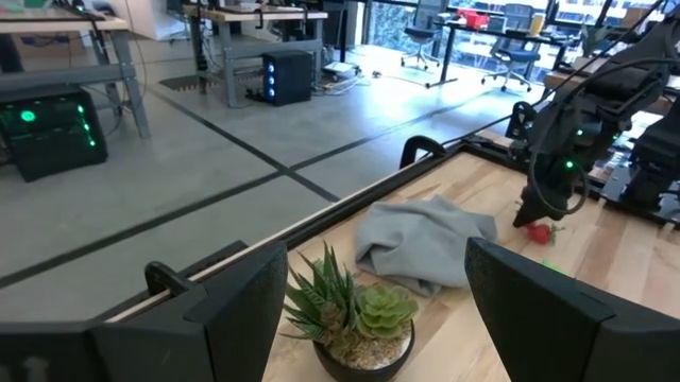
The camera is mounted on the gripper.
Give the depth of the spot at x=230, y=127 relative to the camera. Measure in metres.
Approx. 3.080 m.
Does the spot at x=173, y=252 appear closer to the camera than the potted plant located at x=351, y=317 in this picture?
No.
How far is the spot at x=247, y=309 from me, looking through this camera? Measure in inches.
Approx. 2.9 in.
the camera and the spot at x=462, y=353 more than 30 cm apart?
Yes.
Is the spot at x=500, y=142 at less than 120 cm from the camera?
Yes.
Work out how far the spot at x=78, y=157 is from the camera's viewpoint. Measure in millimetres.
Approx. 2305 mm.
